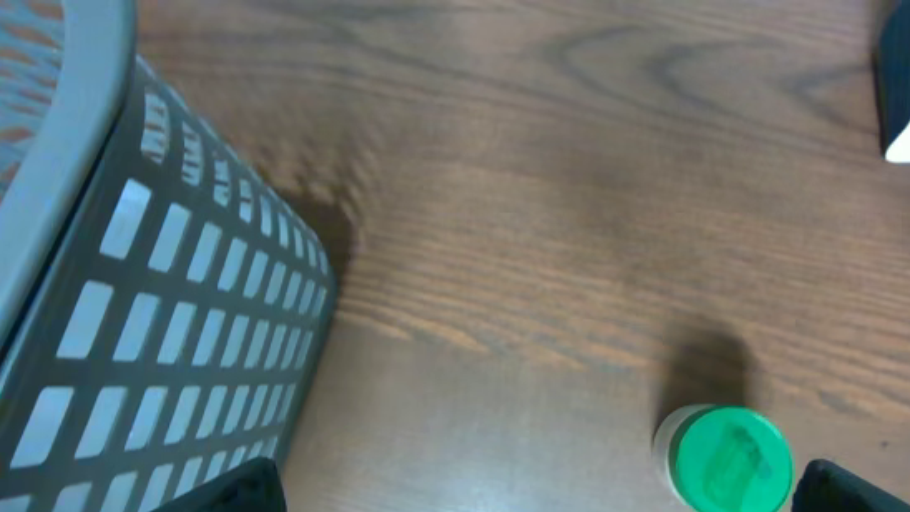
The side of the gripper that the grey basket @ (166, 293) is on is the left.
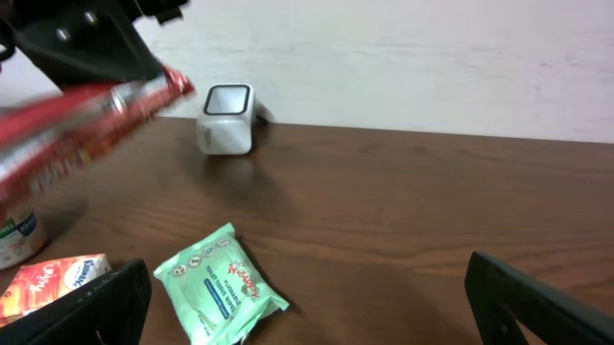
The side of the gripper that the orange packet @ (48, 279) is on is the left.
